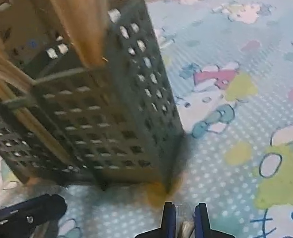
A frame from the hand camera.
Give the depth of the grey-green lattice utensil holder near (98,115) relative to the camera.
[1] 0.166 m [2] 0.105 m
1

What is the depth value of point (139,221)?
[1] 0.030 m [2] 0.100 m [3] 0.182 m [4] 0.055 m
3

Give me the depth of point (67,127).
[1] 0.365 m [2] 0.185 m
2

Which is farther away in this picture, point (179,61) or point (128,235)?
[1] point (179,61) [2] point (128,235)
1

